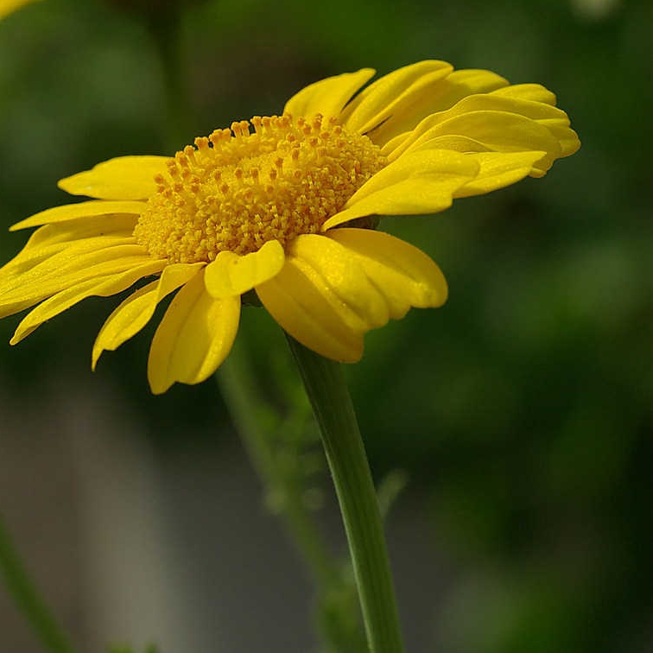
Estimate how far the yellow disc florets @ x=254, y=187 lies from the yellow petal @ x=479, y=130 in the physical scene. I need it in cm.
2.0 cm.
The yellow flower @ x=283, y=216 is how far from pixel x=140, y=208 (cm)?
1.6 cm.
Estimate depth: the yellow disc florets @ x=254, y=187.
(a) 12.9 cm (b) 18.7 cm
b
Can you tell how far pixel x=467, y=169 is from the camera?
(a) 17.2 cm (b) 9.0 cm
a
If I'm looking through this camera, how far away is the yellow petal @ x=479, y=130?
(a) 38.4 cm (b) 4.0 cm (c) 8.5 cm (d) 18.1 cm
d
Give me the direct distance from pixel x=234, y=172 to pixel x=180, y=216. I need it in cm.
0.7 cm.
